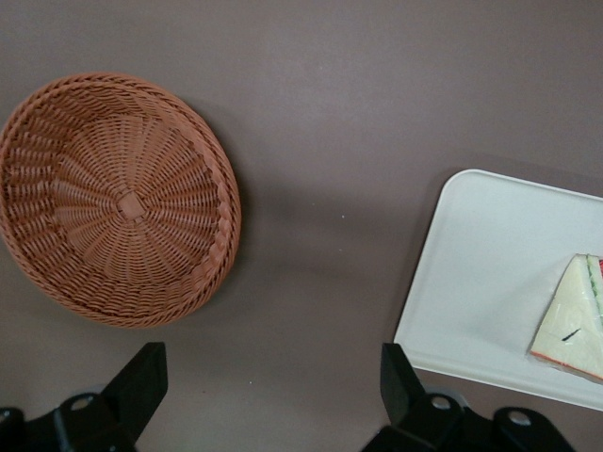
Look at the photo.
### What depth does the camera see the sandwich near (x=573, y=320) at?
45.3 cm

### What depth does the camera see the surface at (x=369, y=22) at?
39.1 cm

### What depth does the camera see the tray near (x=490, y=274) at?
44.8 cm

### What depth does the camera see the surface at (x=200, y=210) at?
44.3 cm

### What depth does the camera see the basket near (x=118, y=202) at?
44.8 cm

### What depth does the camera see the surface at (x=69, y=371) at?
54.0 cm

